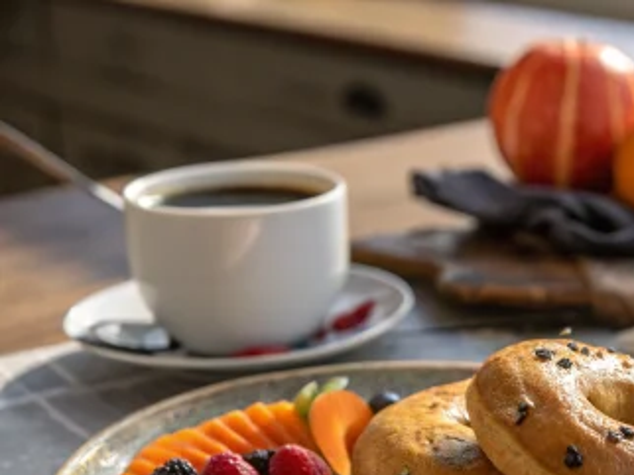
Okay, and how long is the white saucer at (x=319, y=351)?
a. 15.9 cm
b. 23.6 cm
Answer: a.
Estimate how far the bagel at (x=617, y=450) lies from the white saucer at (x=319, y=351) in the physical scene.
a. 6.1 cm
b. 12.2 cm
c. 3.0 cm
d. 24.5 cm
Answer: d.
Find the distance between the bagel at (x=617, y=450) and the camera.
a. 77.1 cm
b. 38.1 cm
c. 18.9 cm
Answer: a.
